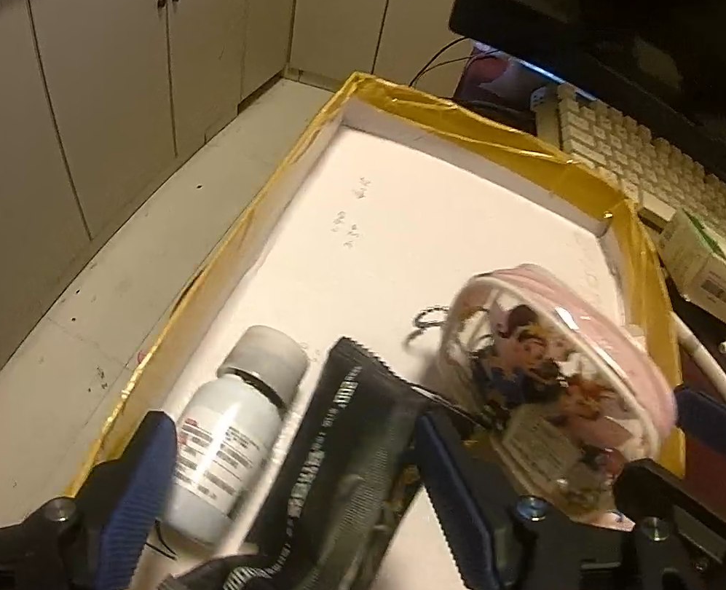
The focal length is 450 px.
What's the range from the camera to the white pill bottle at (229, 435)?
Roughly 131 mm
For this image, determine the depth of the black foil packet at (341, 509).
Roughly 125 mm
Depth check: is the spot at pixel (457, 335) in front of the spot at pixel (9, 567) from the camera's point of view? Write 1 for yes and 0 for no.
0
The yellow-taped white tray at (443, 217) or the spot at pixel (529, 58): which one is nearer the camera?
The yellow-taped white tray at (443, 217)
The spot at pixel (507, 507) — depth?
Roughly 79 mm
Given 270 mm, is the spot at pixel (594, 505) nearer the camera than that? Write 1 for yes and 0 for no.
1
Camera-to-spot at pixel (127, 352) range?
Roughly 884 mm
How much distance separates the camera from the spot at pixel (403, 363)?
Roughly 201 mm
